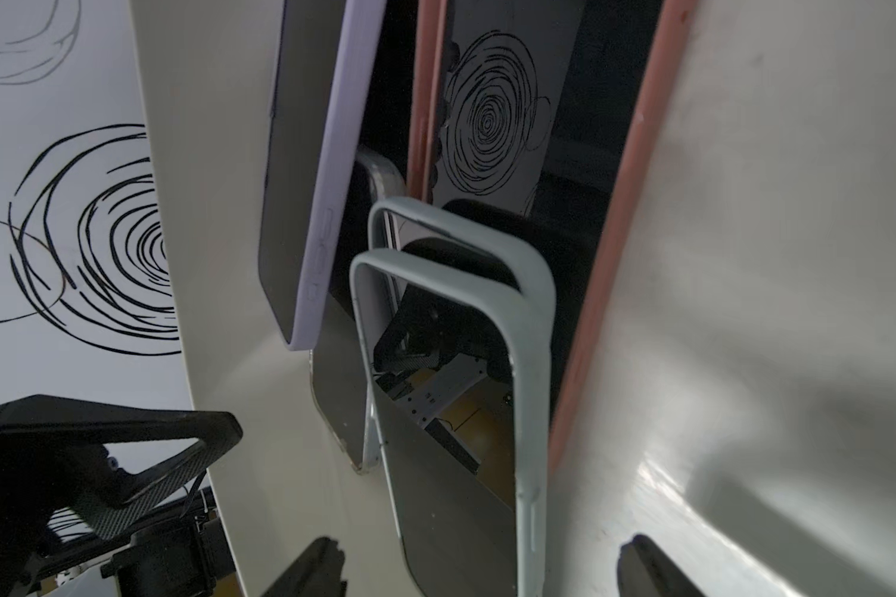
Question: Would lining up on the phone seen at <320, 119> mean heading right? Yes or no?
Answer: no

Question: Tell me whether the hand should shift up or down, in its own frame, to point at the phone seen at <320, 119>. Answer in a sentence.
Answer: For pointing at the phone seen at <320, 119>, the required vertical shift in the tool frame is up.

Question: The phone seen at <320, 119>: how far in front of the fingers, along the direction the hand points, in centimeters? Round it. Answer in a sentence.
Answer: The gripper's remaining advance to be level with the phone seen at <320, 119> is 10 centimeters.

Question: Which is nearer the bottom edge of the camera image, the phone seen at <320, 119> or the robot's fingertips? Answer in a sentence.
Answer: The robot's fingertips are closer to the bottom edge than the phone seen at <320, 119>.

